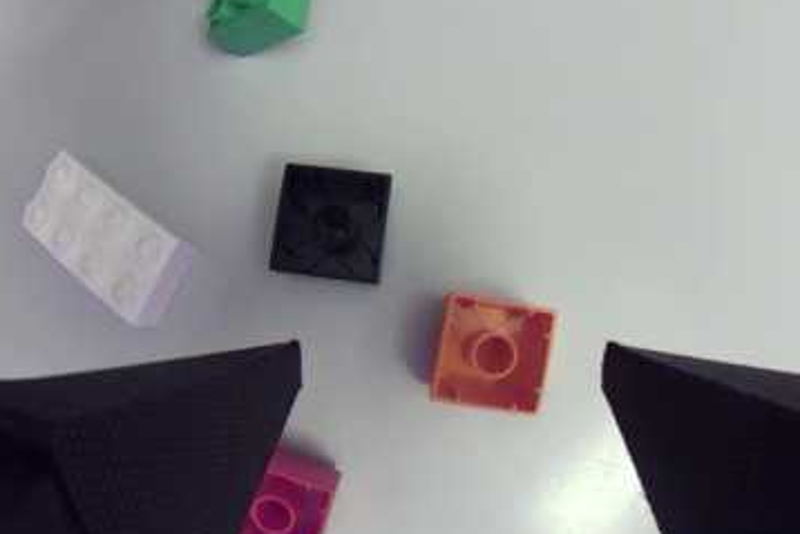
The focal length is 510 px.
Which direction, right or left from the camera's perspective, does the loose small orange brick at (497, 351) travel if someone pushes it directly toward the black brick at (331, 222)?
Left.
Starting above the loose small orange brick at (497, 351), does the gripper need to move right in the image to reach the black brick at (331, 222)?
No.
Tearing strips off a print of this image starting at its bottom, which of the loose small orange brick at (497, 351) or the black brick at (331, 222) is torn away first?
The loose small orange brick.
